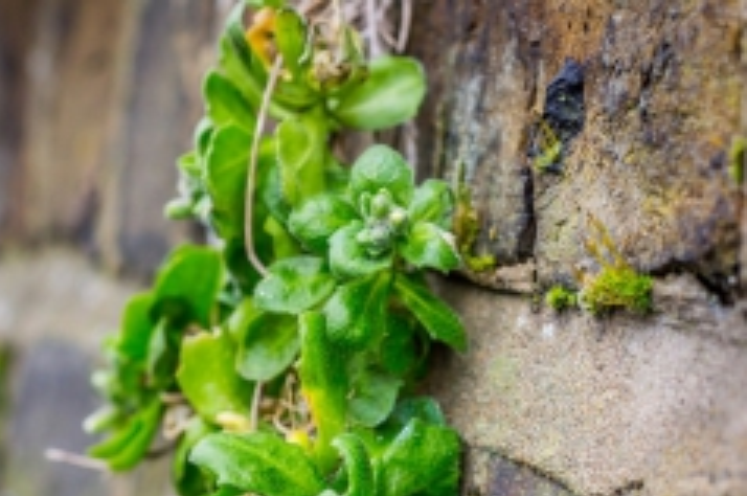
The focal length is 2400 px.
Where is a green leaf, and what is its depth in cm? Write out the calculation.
Location: (262, 466)
Endpoints: (199, 447), (321, 488)
Span in the image = √((321 - 199)² + (488 - 447)²) = 129 px
Real span ≈ 2.1 cm
Depth = focal length × real span / span in the image = 2400 × 2.1 / 129 = 39.1 cm
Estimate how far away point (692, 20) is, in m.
0.35
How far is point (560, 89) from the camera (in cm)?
38.1
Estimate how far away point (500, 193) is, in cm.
39.6
